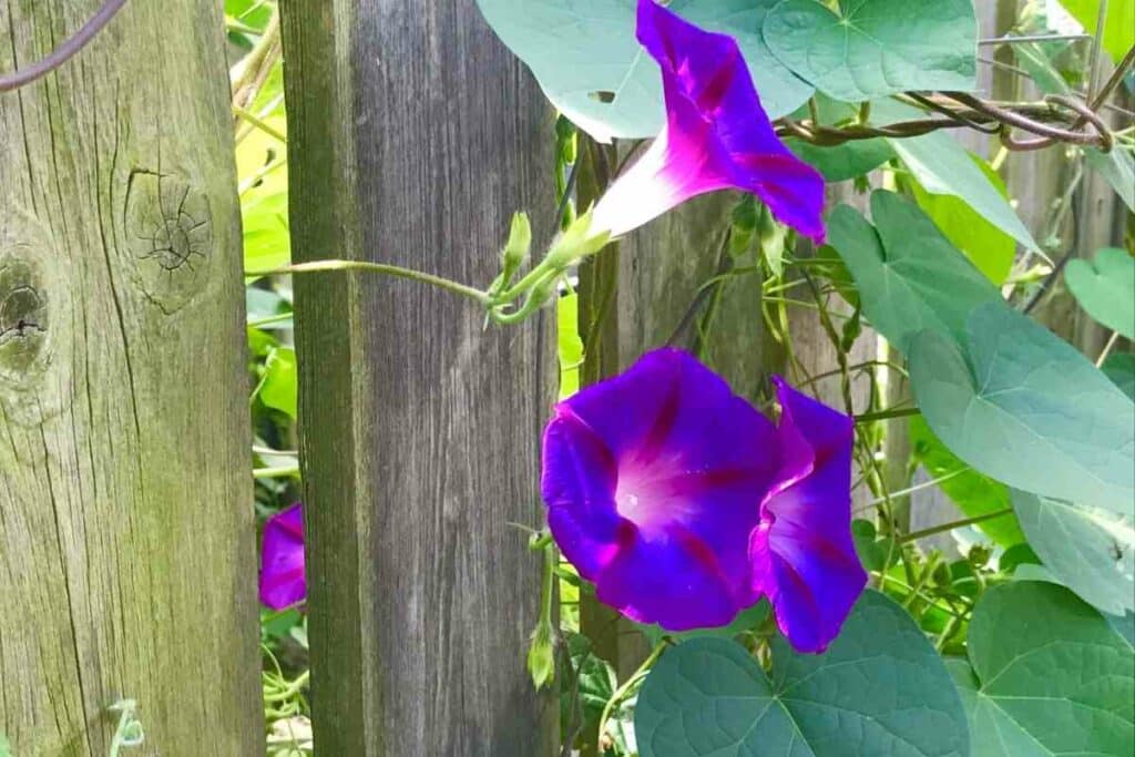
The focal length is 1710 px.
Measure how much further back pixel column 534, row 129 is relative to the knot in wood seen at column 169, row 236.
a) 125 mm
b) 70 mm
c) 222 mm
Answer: b) 70 mm
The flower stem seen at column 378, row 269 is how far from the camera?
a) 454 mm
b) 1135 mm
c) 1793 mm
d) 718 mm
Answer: a) 454 mm
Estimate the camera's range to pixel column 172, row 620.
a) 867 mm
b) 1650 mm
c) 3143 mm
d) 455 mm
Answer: d) 455 mm
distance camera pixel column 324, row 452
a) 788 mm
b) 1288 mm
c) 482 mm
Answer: c) 482 mm
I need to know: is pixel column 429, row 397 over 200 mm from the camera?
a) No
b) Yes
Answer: b) Yes
